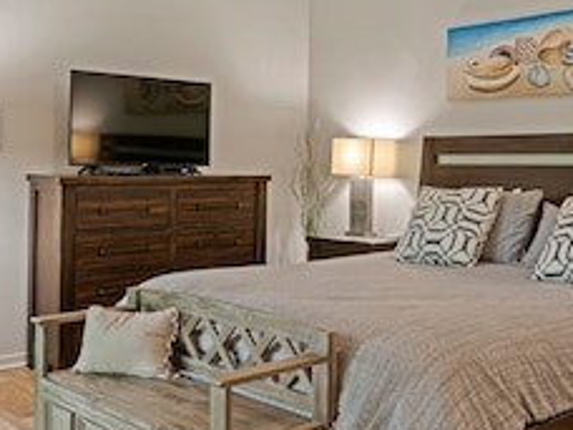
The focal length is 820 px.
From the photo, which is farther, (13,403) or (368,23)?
(368,23)

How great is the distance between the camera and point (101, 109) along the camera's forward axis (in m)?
5.13

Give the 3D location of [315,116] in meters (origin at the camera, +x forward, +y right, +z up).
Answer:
(6.34, 0.24, 0.77)

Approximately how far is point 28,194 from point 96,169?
410 mm

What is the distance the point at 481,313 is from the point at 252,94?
12.0ft

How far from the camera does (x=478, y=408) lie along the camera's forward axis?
93.8 inches

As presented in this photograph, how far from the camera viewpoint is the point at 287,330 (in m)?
2.72

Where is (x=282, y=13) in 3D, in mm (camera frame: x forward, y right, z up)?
(6231, -12, 1546)

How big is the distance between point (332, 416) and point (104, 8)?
3.65 meters

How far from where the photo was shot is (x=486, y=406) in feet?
7.89

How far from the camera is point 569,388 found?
2.71m

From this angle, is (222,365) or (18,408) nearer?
(222,365)

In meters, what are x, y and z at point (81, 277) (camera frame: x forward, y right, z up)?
(4.82, -1.13, -0.34)

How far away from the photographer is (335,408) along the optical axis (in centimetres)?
257

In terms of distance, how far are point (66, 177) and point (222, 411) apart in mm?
2787

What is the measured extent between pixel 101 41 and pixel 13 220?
1.24 meters

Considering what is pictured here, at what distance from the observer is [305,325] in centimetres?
266

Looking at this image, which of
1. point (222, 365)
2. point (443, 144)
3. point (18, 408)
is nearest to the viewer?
point (222, 365)

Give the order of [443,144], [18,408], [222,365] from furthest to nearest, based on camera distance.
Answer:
[443,144], [18,408], [222,365]

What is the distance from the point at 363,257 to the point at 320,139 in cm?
203

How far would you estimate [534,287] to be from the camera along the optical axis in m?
3.38

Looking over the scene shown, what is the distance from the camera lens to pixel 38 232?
500 centimetres

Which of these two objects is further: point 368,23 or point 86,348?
point 368,23
